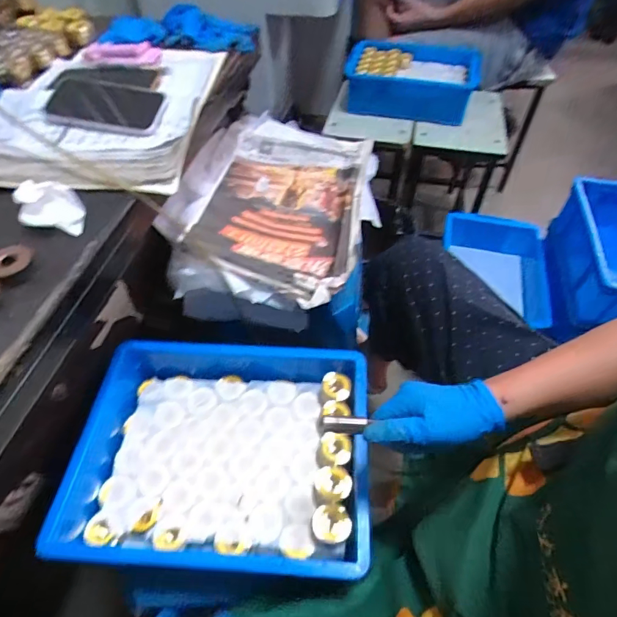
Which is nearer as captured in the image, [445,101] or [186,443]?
[186,443]

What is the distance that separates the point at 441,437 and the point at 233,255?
37.9 cm

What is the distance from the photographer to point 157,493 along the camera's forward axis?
1.689 ft

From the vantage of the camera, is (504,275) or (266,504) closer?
(266,504)

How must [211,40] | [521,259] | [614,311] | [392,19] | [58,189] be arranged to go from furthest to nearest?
[392,19] → [521,259] → [614,311] → [211,40] → [58,189]

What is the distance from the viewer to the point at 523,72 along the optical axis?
46.74 inches

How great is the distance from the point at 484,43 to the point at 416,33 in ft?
0.612

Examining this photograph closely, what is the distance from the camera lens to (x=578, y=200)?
0.901 meters

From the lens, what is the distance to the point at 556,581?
12.45 inches

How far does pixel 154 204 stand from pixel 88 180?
3.00 inches

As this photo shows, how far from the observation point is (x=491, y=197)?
1640mm

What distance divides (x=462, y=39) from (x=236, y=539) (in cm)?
129.6

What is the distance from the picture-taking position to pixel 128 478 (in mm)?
525

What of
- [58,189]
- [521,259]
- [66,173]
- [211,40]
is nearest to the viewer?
[58,189]

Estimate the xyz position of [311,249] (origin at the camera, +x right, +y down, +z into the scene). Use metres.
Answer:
(0.004, -0.096, 0.676)

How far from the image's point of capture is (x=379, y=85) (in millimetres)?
1085

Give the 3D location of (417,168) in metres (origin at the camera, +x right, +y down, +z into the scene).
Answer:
(0.378, -0.487, 1.440)

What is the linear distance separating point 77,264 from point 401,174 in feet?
4.121

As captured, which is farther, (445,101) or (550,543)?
(445,101)

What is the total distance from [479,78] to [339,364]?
3.156 feet

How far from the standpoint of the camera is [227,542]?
474mm

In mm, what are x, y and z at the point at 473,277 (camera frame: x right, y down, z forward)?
(227, -43, 572)

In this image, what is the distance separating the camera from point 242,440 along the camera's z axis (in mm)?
550
